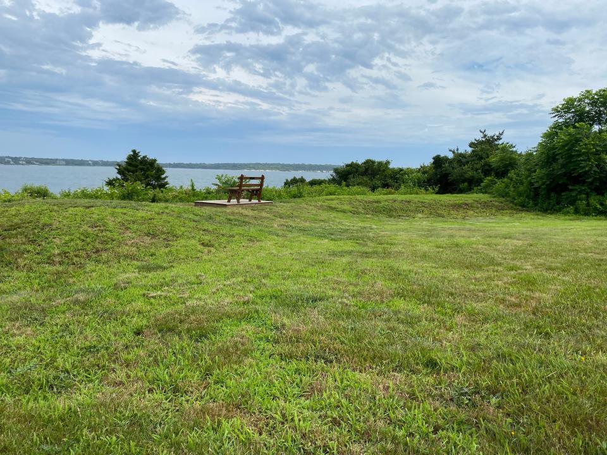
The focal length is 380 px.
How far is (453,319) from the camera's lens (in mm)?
3670

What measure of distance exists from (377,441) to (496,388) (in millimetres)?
950

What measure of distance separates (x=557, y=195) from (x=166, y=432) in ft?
77.0

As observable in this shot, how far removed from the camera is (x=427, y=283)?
505 cm

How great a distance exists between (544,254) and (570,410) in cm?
583

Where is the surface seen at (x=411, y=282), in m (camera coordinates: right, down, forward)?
(1.45, 0.74, 5.12)

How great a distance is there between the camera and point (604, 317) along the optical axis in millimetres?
3619

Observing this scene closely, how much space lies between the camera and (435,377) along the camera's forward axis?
2609 millimetres

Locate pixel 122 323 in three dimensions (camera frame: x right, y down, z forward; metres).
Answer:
(-1.74, 0.93, 3.68)

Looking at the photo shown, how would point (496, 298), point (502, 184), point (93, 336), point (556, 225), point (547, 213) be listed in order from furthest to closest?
1. point (502, 184)
2. point (547, 213)
3. point (556, 225)
4. point (496, 298)
5. point (93, 336)

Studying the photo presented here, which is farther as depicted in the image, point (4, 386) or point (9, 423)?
point (4, 386)

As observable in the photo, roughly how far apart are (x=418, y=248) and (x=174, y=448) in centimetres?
690

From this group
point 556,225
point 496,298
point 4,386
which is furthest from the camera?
point 556,225

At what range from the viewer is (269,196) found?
18203 mm

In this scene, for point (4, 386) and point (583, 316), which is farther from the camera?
point (583, 316)

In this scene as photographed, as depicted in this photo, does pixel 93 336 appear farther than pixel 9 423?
Yes

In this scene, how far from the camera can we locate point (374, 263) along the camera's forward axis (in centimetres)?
640

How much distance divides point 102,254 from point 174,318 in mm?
3696

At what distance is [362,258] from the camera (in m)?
7.01

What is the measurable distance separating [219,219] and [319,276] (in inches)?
217

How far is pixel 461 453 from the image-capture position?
74.9 inches

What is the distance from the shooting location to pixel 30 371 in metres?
2.79

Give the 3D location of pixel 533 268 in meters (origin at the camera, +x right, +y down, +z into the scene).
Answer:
(3.59, 0.64, 5.96)
